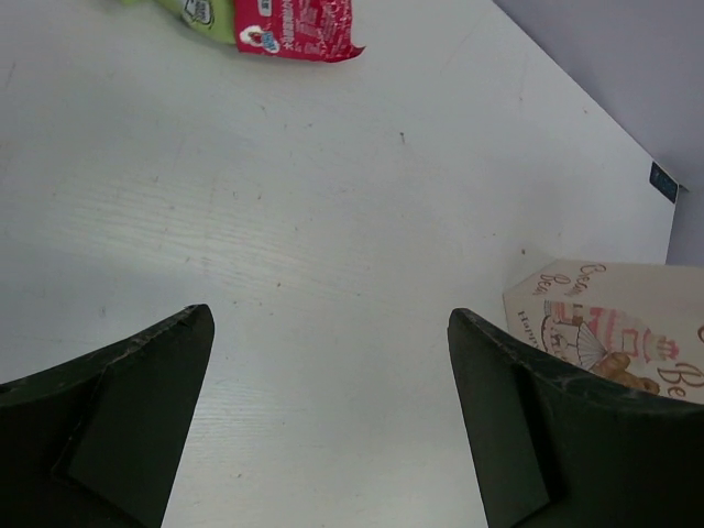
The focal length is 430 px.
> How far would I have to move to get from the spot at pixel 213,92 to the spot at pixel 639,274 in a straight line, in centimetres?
41.7 cm
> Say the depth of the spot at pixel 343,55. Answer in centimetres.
31.1 cm
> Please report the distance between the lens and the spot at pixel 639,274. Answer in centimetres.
41.8 cm
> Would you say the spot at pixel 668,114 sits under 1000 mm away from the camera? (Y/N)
Y
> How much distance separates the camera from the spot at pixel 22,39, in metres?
0.218 m
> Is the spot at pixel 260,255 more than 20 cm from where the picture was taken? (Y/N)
Y
